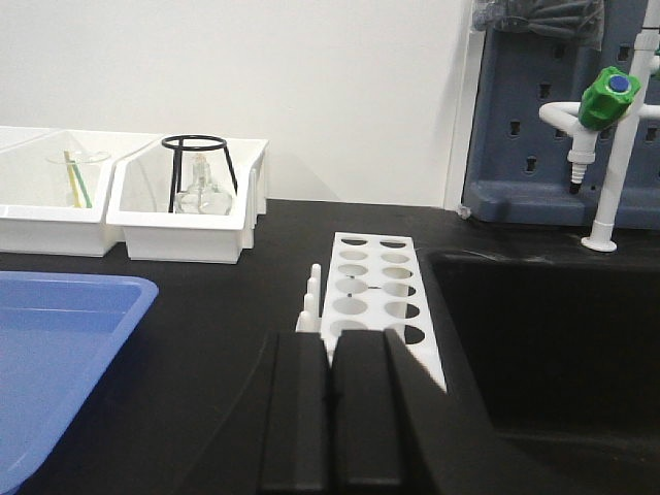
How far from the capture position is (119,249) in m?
0.64

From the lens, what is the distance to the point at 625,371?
0.71 m

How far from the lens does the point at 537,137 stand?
0.79 meters

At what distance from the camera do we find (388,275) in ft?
1.30

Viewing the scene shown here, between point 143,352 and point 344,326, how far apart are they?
0.699 ft

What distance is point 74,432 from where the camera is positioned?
0.35 m

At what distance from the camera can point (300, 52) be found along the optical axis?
0.79 m

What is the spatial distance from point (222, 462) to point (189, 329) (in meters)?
0.43

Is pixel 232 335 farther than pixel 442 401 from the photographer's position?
Yes

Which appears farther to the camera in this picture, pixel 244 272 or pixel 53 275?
pixel 244 272

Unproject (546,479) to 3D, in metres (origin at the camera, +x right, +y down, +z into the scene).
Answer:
(0.028, 0.032, 0.067)

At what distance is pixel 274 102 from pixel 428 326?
58.6 cm

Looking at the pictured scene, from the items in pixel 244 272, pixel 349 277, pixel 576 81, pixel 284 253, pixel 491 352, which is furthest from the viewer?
pixel 576 81

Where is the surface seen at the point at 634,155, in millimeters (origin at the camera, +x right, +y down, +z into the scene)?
(473, -121, 799)

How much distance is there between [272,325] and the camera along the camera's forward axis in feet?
1.61

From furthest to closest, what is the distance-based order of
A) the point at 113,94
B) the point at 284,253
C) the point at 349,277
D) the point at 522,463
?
the point at 113,94 → the point at 284,253 → the point at 349,277 → the point at 522,463

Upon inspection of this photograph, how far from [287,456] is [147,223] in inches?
21.28

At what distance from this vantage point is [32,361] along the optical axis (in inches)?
16.65

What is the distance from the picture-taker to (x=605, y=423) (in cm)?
73.1

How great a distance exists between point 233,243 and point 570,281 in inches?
17.07

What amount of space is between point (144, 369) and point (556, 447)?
1.933ft

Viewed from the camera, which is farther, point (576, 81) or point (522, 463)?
point (576, 81)

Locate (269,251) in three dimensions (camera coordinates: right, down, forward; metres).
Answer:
(-0.077, 0.023, 0.659)
